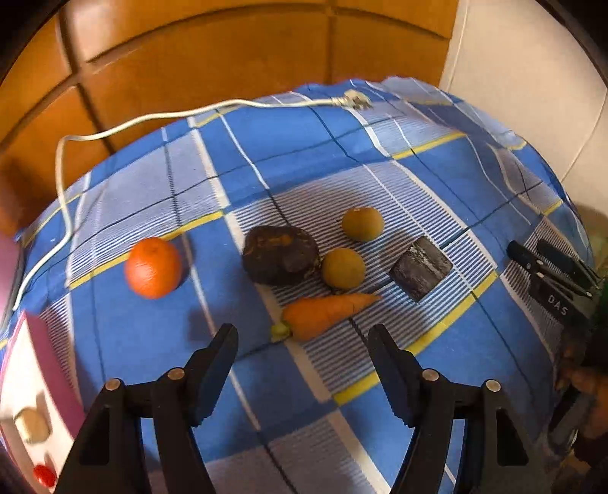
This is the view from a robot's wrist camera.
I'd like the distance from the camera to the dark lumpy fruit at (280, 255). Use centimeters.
Close to 13cm.
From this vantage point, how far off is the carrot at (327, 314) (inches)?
Its depth is about 5in.
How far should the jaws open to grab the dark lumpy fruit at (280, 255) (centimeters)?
It measures about 4cm.
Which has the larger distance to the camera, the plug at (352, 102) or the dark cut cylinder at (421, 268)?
It's the plug.
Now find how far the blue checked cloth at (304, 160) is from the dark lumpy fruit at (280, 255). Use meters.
It's about 0.12m.
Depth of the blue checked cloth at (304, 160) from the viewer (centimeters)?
21cm, roughly.
